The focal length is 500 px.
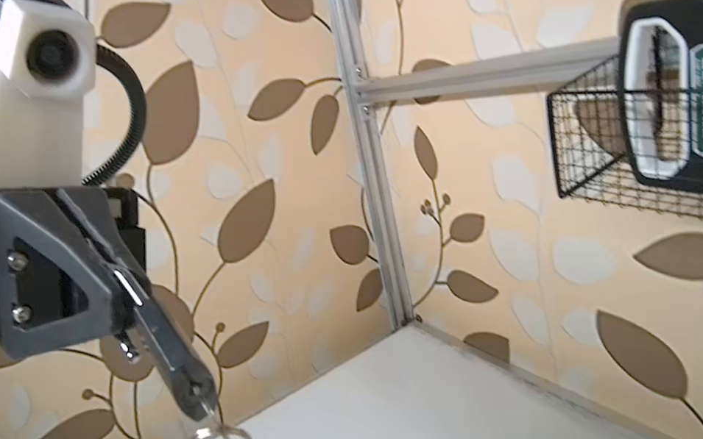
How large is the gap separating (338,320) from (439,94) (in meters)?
0.43

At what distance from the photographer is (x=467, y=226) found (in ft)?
2.69

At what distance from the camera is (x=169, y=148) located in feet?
2.43

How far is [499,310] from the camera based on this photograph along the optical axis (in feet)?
2.69

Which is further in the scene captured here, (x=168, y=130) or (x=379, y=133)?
(x=379, y=133)

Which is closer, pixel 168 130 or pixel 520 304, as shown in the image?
pixel 168 130

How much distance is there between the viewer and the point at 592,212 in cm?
64.6

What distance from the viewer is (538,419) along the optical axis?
695mm

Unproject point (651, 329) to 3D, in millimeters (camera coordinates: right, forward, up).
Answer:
(335, 635, -121)

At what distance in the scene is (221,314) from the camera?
0.82 metres

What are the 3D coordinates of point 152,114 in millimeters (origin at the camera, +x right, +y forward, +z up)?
(-303, 719, 150)

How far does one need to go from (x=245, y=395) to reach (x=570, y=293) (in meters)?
0.54

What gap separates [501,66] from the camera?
653mm

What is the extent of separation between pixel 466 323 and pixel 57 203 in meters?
0.79

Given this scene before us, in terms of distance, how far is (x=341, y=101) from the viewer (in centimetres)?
91.2

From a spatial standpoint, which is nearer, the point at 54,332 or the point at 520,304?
the point at 54,332

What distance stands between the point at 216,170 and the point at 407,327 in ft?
1.50

